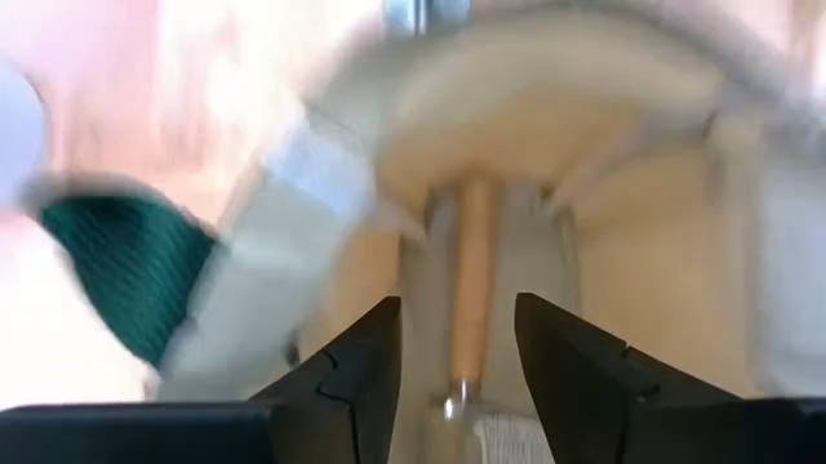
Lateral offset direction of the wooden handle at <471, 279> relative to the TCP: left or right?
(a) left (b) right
b
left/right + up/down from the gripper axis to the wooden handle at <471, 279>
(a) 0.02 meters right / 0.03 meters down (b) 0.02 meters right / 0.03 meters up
a
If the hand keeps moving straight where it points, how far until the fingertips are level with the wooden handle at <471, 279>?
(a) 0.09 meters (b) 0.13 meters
a
